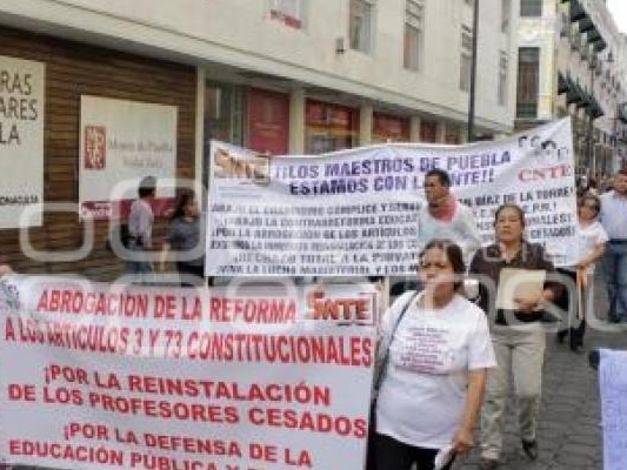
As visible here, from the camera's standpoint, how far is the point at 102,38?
1352 cm

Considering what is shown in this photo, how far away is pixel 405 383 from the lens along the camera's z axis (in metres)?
4.24

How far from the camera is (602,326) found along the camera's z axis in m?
11.8

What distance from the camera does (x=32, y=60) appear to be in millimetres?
12698

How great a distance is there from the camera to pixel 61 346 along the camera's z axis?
5.22 m

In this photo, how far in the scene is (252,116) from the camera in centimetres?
1949

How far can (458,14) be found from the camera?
3044 centimetres

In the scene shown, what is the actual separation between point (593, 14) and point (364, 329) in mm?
63894

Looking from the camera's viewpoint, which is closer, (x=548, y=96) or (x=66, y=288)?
(x=66, y=288)

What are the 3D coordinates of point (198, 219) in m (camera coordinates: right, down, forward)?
(-1.21, -0.17, 10.28)

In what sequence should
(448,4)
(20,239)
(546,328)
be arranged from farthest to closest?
1. (448,4)
2. (20,239)
3. (546,328)

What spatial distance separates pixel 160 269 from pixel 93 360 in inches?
276

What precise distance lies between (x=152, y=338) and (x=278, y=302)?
2.40 ft

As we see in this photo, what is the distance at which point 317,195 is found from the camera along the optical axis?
8.66 meters

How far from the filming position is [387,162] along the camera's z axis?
846 cm

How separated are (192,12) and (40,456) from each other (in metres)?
11.2

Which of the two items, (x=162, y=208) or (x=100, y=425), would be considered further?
(x=162, y=208)

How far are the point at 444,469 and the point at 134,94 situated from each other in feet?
38.6

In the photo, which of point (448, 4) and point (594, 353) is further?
point (448, 4)

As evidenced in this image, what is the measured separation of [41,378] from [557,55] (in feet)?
151

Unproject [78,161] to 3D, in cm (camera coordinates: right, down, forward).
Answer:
(-329, -102, 1375)

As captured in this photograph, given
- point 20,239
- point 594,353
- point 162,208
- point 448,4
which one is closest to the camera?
point 594,353

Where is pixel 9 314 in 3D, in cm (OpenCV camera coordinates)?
(-166, 44, 536)
